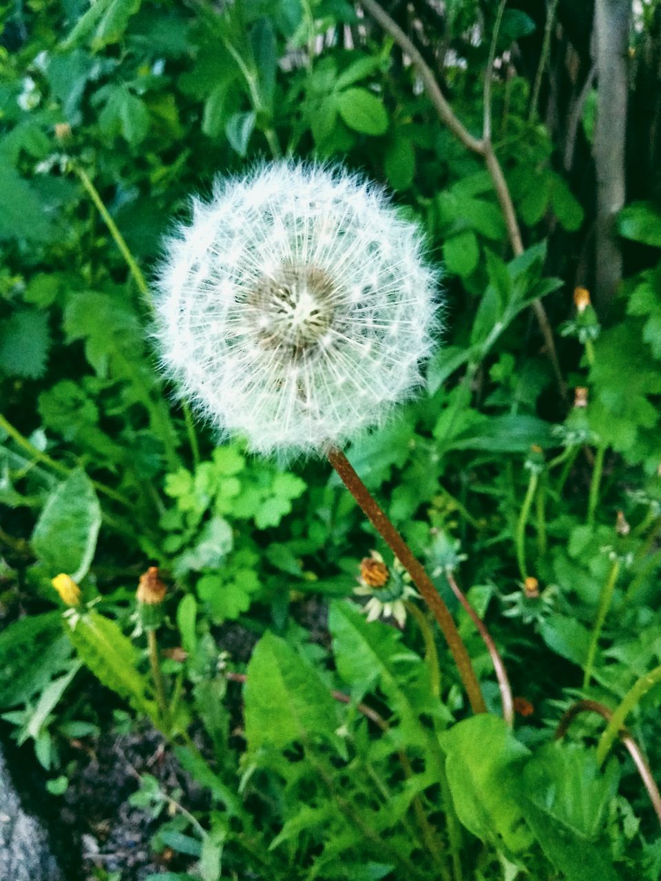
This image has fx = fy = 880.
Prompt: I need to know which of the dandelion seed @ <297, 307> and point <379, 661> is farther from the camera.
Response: Point <379, 661>.

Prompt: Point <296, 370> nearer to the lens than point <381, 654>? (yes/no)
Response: Yes.

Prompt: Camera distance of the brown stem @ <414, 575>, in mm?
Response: Approx. 150 mm.

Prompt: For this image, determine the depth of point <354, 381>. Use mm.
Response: Approx. 145 mm.

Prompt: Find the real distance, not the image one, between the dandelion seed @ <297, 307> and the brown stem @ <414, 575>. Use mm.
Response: Approx. 49 mm.

